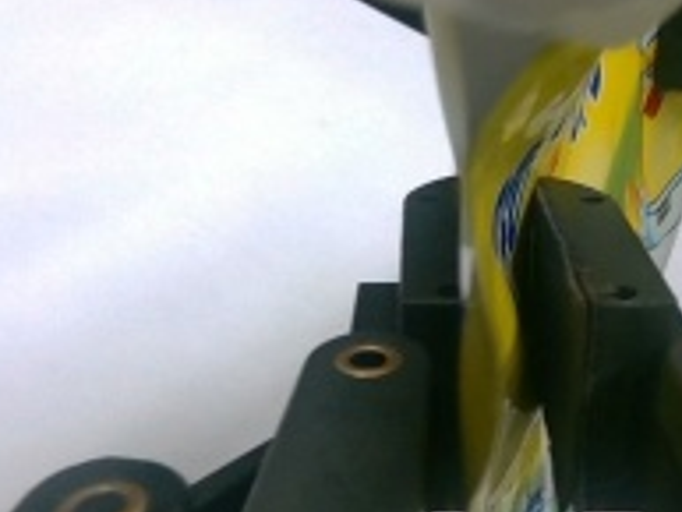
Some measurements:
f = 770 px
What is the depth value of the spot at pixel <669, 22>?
13.7 cm.
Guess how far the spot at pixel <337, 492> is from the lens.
6.0 cm.
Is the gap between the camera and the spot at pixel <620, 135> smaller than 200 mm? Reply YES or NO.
YES.
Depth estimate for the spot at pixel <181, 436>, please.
24.0 cm.
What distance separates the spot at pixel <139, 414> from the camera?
24.3 cm.
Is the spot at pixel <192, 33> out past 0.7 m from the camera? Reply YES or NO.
NO.
